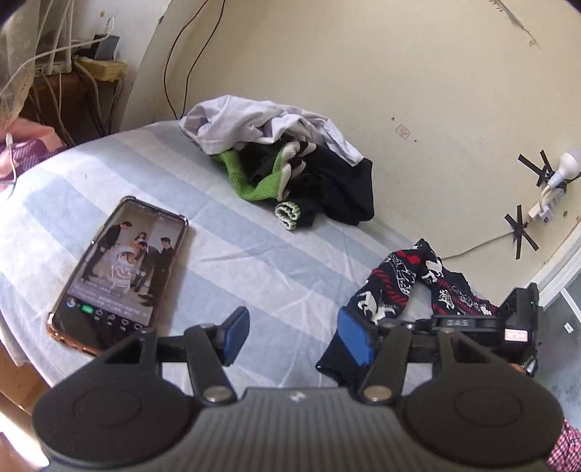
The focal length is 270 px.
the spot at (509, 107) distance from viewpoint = 46.8 centimeters
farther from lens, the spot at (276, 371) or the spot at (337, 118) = The spot at (337, 118)
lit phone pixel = (120, 269)
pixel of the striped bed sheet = (254, 261)
